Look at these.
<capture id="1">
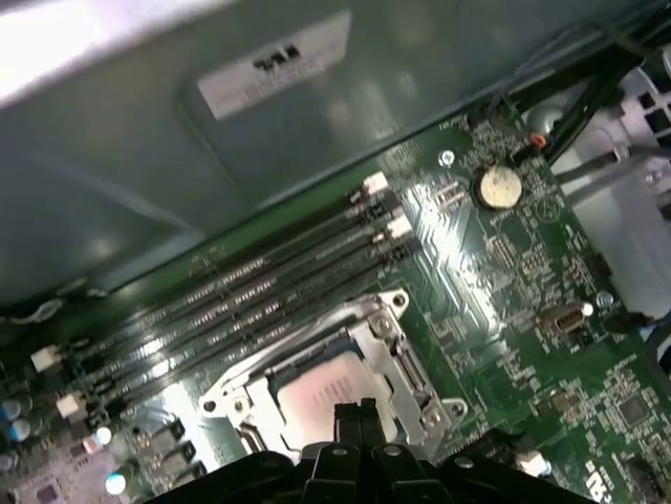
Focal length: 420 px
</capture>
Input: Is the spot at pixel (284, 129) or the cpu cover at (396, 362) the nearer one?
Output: spot at pixel (284, 129)
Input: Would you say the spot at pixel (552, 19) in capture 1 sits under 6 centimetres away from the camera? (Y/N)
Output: N.
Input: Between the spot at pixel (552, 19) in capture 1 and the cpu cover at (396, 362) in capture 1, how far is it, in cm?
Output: 14.0
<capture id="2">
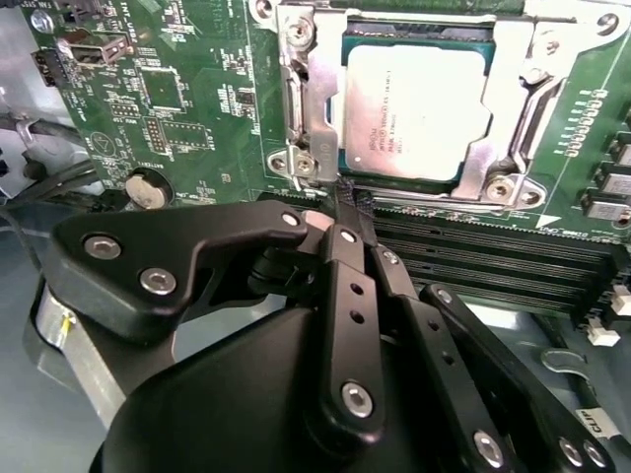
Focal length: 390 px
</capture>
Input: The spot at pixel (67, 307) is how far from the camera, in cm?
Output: 6.9
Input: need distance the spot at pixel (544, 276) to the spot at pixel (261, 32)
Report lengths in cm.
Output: 13.9
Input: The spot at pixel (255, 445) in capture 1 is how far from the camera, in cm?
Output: 17.5
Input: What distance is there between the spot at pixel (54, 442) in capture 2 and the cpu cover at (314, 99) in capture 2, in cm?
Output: 16.1
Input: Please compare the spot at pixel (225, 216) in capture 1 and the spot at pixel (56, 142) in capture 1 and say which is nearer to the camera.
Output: spot at pixel (56, 142) in capture 1
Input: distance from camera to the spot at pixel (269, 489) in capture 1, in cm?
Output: 9.4
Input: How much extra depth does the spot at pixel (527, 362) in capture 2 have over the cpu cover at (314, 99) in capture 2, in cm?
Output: 3.7
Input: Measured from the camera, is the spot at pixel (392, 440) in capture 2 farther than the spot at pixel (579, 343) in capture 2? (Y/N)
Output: N.
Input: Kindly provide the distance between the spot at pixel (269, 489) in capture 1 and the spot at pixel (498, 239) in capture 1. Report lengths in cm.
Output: 14.9
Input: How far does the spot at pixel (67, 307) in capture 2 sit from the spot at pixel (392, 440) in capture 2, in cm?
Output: 6.2
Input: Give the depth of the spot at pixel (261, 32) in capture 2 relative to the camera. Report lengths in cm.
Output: 12.4
